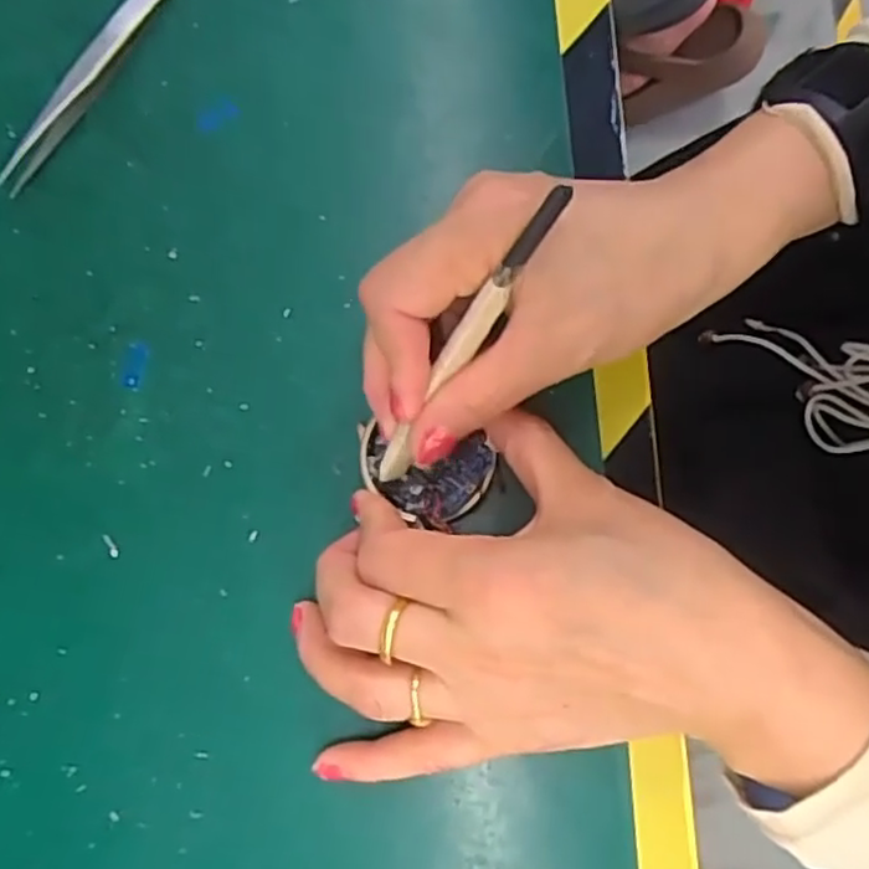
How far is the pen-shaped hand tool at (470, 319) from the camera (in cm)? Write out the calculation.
Edges: (559, 183), (381, 482)
Actual size across the view ≈ 10.0 cm
Size in the image = sqrt((559 - 381)^2 + (482 - 183)^2) = 348 px
Focal length ≈ 820 px
Depth = focal length * actual size / size in the image = 820 * 10.0 / 348 = 23.6 cm
